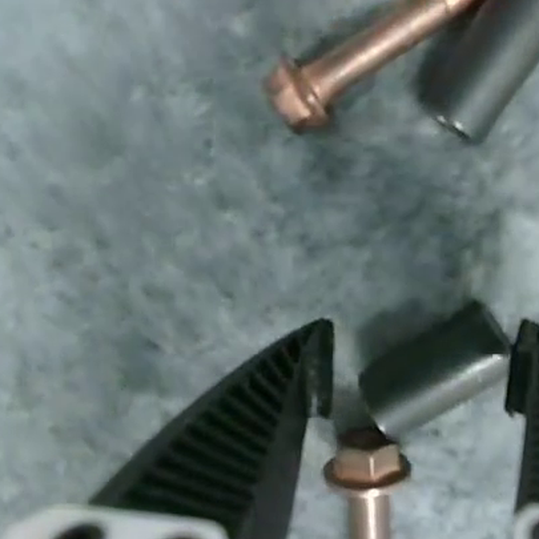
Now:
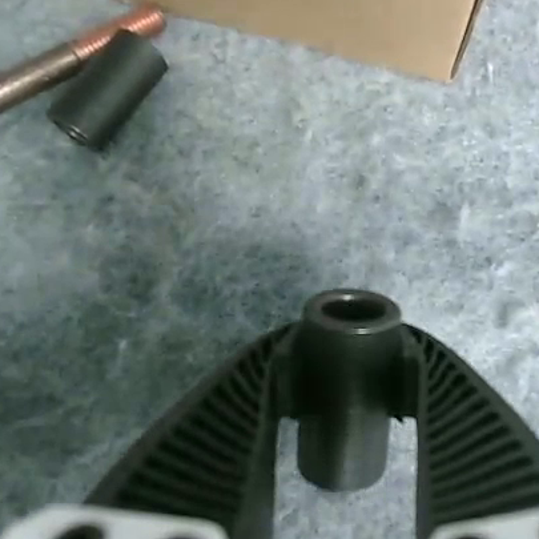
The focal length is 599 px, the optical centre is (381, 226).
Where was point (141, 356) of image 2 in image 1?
hidden
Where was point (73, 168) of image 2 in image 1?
[440, 164]
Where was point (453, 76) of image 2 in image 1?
out of view
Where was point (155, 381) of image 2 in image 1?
out of view
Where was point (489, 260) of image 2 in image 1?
out of view
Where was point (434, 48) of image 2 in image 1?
out of view
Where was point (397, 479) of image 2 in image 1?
out of view
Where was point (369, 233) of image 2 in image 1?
out of view
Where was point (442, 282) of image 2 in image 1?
out of view
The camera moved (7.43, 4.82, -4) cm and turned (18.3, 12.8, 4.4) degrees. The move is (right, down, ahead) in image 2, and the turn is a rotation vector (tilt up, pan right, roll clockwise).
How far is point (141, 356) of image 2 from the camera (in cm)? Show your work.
Same point in image 1: hidden, so can't triangulate
Estimated depth ≈ 16.2 cm
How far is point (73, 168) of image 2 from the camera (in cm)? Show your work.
Same point in image 1: (440, 164)
Lens distortion: small
Without the rotation = (440, 164) rotated by (-18.3, -12.8, -4.4) degrees = (307, 359)
Shift in x = 307 − 73 = 234 px
Pixels from centre = 307 − 381 = -74 px
Depth = (focal length × move right − pixels from centre × move ahead) ÷ shift = (599 × 7.43 − (-74) × (-4)) ÷ 234 = (4450.57 − 296) ÷ 234 = 4154.57 ÷ 234 = 17.8 cm
